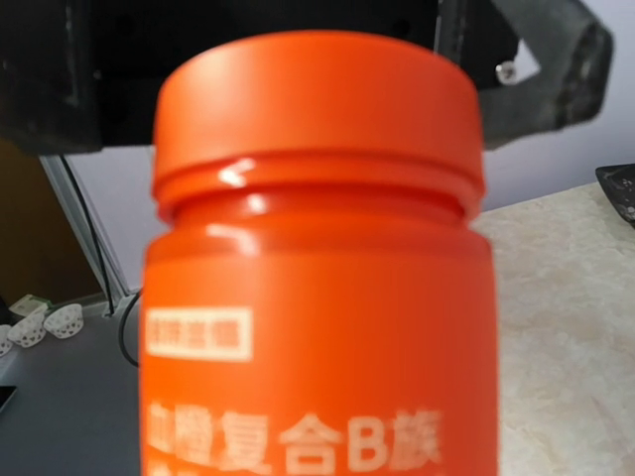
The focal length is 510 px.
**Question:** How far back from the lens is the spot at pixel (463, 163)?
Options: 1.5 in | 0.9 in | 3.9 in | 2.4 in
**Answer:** 2.4 in

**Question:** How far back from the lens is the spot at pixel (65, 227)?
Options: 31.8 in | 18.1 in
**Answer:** 31.8 in

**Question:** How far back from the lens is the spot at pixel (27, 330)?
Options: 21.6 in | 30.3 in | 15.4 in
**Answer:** 30.3 in

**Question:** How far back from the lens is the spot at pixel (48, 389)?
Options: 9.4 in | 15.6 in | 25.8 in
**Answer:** 25.8 in

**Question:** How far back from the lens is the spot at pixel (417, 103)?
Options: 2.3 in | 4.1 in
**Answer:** 2.3 in

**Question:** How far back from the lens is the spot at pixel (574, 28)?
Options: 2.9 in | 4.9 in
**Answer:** 2.9 in

